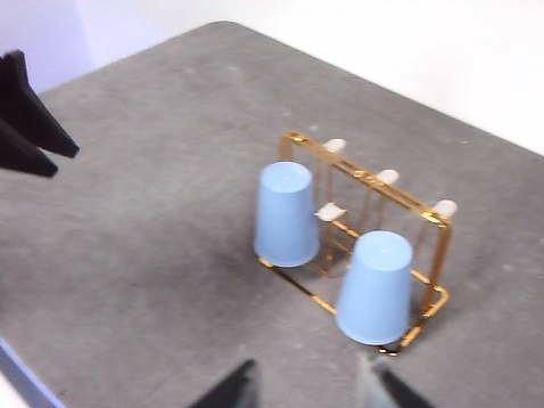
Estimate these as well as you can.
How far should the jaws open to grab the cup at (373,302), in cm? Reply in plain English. The physical width of the cup at (373,302) comes out to 6.9 cm.
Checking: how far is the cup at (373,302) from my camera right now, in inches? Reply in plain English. From the viewpoint of this photo, the cup at (373,302) is 20.3 in away.
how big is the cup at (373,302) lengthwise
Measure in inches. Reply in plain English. Along its longest axis, the cup at (373,302) measures 4.9 in.
